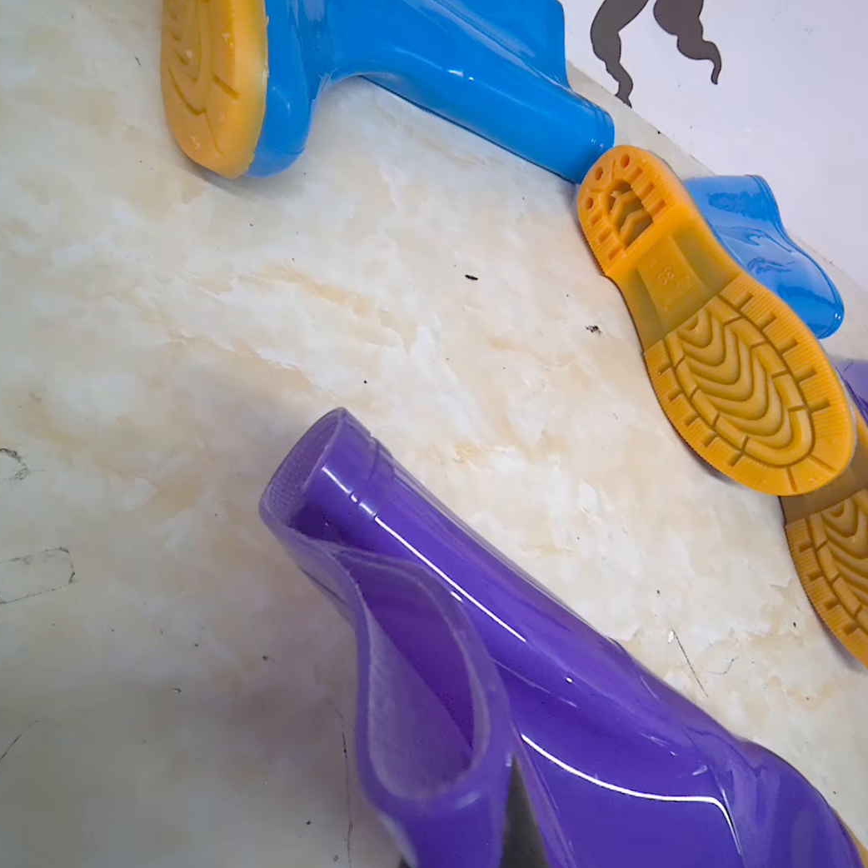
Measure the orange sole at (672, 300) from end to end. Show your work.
Actual size: about 23.7 cm
Edge pixels: (579, 192), (830, 481)
Size in pixels = sqrt((830 - 579)^2 + (481 - 192)^2) = 383 px
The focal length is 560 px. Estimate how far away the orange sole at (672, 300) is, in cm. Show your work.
Distance from the camera = focal length * actual size / size in pixels = 560 * 23.7 / 383 = 34.7 cm
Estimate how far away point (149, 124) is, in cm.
24.8
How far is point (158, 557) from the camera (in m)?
0.184
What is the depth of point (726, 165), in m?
0.616
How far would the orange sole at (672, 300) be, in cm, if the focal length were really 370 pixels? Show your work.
Distance from the camera = focal length * actual size / size in pixels = 370 * 23.7 / 383 = 22.9 cm
